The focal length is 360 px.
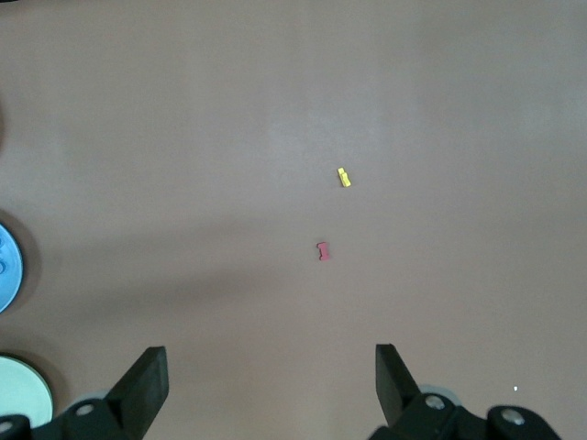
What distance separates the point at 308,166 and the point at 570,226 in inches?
20.64

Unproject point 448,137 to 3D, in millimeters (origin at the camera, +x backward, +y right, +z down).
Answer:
(-639, 278, -153)

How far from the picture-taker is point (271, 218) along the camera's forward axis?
0.63 meters

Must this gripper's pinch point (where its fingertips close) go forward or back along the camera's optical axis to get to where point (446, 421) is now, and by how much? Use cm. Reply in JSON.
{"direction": "back", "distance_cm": 6.8}

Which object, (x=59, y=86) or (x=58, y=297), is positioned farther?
(x=58, y=297)

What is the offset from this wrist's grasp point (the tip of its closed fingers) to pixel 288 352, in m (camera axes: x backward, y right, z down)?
(-0.494, -0.002, 0.184)

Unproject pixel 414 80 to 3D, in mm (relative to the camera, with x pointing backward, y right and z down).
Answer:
(-621, 209, -249)

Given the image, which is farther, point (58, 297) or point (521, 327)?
point (521, 327)

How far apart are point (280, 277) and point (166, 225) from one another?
0.717ft

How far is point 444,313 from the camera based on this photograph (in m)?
0.68

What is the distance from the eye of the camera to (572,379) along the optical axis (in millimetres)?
719

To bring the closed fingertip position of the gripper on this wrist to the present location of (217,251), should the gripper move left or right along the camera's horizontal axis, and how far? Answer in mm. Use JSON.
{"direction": "left", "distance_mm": 126}

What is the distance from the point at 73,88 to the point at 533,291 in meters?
0.91

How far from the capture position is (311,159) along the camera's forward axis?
0.62 metres

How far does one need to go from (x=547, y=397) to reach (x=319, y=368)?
47.8cm

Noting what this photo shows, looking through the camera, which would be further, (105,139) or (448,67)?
(448,67)

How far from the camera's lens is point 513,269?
0.68m

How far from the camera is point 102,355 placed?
626mm

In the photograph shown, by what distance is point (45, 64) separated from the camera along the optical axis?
0.56 m

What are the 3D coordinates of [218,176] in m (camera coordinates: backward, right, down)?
(-0.610, -0.132, -0.077)

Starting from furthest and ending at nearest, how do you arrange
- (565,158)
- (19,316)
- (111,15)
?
(565,158) → (19,316) → (111,15)

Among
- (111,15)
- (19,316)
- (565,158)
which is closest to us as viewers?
(111,15)

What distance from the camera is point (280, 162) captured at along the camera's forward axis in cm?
61.8

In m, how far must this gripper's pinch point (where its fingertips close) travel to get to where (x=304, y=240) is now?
0.47

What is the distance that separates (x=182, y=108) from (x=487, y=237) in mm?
599

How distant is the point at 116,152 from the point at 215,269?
0.26 metres

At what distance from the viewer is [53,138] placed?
0.58 metres
